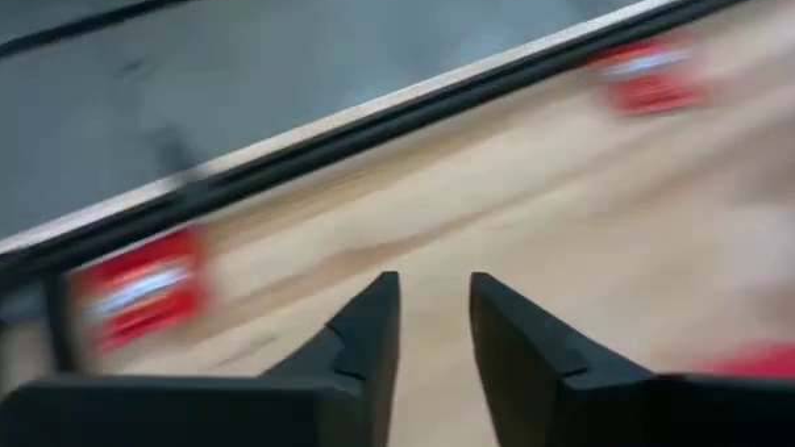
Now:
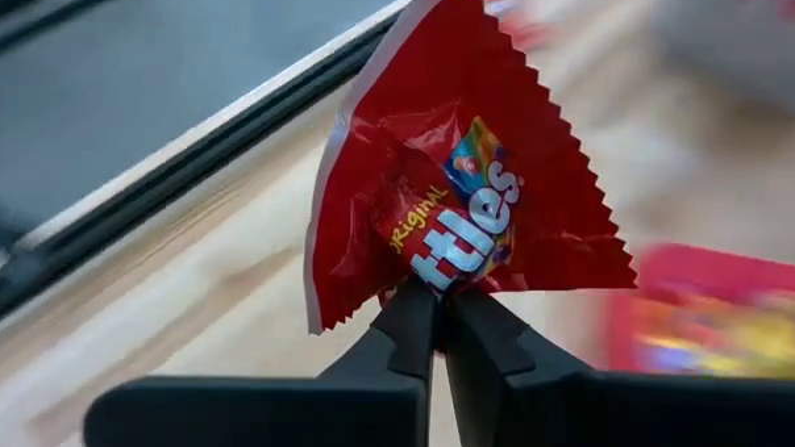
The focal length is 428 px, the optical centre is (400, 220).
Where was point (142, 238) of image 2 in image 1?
[289, 193]
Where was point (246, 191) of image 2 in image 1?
[388, 174]
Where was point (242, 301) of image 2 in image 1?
[362, 274]
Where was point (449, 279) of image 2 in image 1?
moved
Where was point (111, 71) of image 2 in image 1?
[256, 36]
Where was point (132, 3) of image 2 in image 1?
out of view
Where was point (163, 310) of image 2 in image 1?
[293, 262]
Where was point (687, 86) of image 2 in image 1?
out of view
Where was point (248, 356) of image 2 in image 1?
hidden
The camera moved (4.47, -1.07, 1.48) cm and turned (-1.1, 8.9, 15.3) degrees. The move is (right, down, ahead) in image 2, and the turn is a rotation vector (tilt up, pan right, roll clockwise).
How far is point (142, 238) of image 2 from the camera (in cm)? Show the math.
Same point in image 1: (289, 193)
Lens distortion: small
Without the rotation = (289, 193) rotated by (1.1, -8.9, -15.3) degrees = (211, 224)
Shift in x = 211 − 142 = 69 px
Pixels from centre = 211 − 400 = -189 px
Depth = (focal length × move right − pixels from centre × move ahead) / shift = (428 × 4.47 − (-189) × 1.48) / 69 = (1913.16 − (-279.72)) / 69 = 2192.88 / 69 = 31.8 cm
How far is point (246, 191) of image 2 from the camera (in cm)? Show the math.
Same point in image 1: (388, 174)
Lens distortion: small
Without the rotation = (388, 174) rotated by (1.1, -8.9, -15.3) degrees = (308, 179)
Shift in x = 308 − 246 = 62 px
Pixels from centre = 308 − 400 = -92 px
Depth = (focal length × move right − pixels from centre × move ahead) / shift = (428 × 4.47 − (-92) × 1.48) / 62 = (1913.16 − (-136.16)) / 62 = 2049.32 / 62 = 33.1 cm
